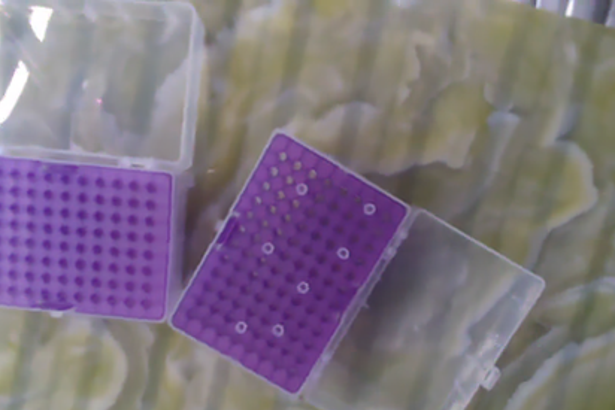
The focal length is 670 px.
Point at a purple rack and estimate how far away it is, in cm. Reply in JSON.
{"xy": [290, 263], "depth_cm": 35.5}
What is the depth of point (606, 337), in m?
0.399
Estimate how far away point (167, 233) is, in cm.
35.6
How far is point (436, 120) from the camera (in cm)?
38.4
